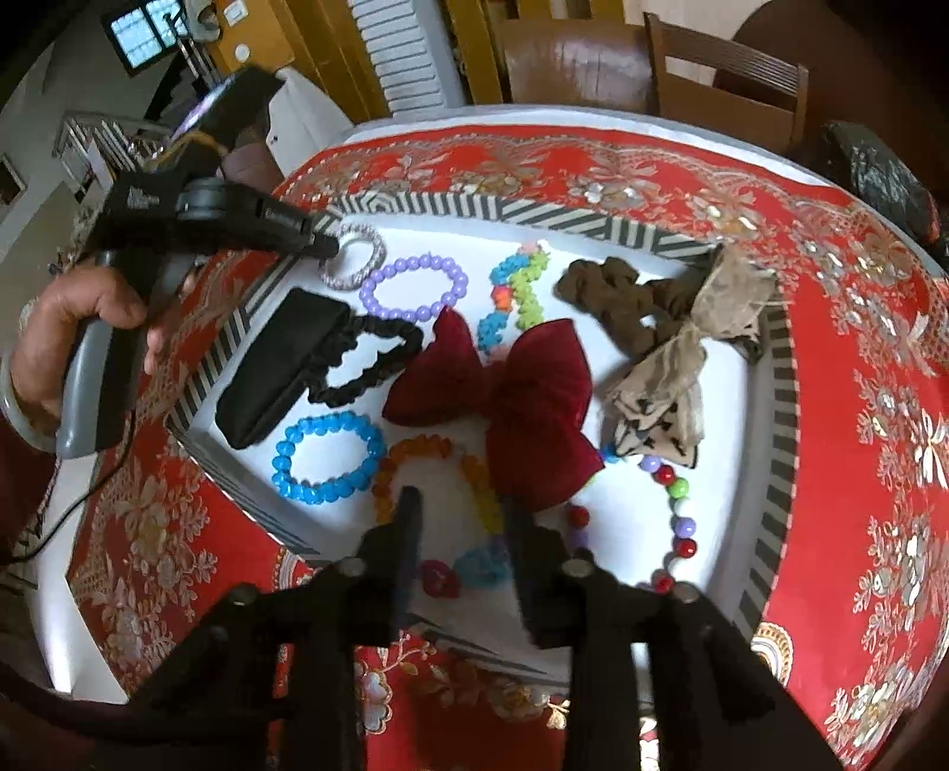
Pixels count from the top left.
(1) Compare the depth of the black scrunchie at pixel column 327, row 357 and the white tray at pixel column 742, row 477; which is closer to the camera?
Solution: white tray
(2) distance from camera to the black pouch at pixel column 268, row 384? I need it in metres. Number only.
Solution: 0.186
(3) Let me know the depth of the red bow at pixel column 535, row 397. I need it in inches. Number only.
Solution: 5.8
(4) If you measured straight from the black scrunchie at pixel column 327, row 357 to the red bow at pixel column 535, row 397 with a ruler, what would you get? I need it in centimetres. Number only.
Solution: 12.9
